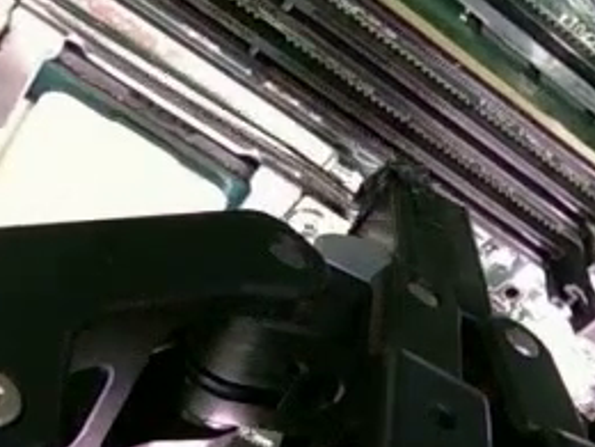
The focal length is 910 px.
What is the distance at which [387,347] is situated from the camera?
0.105 meters

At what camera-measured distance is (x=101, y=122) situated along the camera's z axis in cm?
16.6

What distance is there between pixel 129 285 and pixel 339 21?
2.89 inches

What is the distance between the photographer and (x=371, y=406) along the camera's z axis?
0.091 meters

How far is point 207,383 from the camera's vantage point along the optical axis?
11.1 cm

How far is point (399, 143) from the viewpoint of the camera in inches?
6.53

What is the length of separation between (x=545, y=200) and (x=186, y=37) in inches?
2.82

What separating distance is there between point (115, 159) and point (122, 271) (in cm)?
7.5

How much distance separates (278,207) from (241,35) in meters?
0.034

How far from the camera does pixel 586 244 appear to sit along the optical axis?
0.169 meters

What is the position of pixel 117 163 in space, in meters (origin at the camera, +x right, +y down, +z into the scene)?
(-0.033, -0.011, 0.170)

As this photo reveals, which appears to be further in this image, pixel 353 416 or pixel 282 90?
pixel 282 90

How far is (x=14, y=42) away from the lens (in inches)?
6.30

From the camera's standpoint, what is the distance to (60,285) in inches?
3.63

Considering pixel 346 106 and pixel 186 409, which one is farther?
pixel 346 106

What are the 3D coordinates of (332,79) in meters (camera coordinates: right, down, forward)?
(0.006, -0.025, 0.162)

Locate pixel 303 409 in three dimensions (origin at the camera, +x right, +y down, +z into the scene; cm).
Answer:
(0.1, 2.3, 11.1)

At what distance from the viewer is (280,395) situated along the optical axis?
114mm

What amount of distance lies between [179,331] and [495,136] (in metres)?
0.081

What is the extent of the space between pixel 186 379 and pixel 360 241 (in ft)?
0.125
